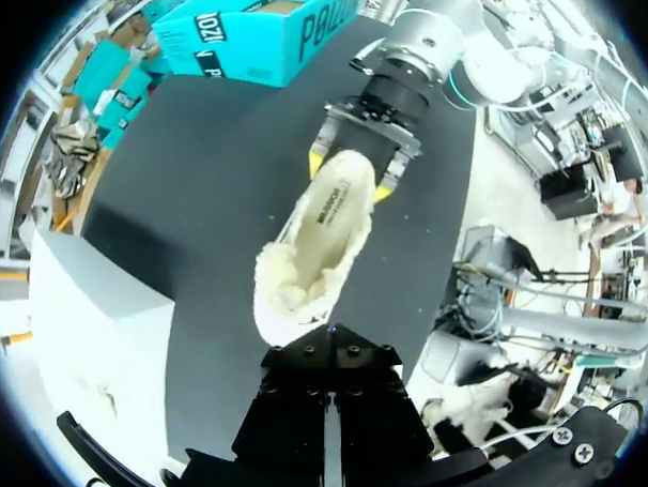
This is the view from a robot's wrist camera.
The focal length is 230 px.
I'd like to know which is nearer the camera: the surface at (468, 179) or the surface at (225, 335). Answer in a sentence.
The surface at (225, 335) is closest.
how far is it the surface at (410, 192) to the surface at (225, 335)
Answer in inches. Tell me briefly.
Approximately 13.9 in.
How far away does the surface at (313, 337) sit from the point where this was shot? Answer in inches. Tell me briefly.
Looks like 3.8 in.
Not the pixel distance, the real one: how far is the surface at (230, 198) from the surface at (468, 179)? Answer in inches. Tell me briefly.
Looks like 16.8 in.
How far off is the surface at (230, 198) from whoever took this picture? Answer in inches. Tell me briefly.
Roughly 11.7 in.
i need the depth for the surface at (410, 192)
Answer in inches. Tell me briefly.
13.3 in.
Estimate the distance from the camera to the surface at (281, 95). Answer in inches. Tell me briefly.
Close to 12.7 in.
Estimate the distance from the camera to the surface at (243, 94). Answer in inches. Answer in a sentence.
That's 12.3 in.
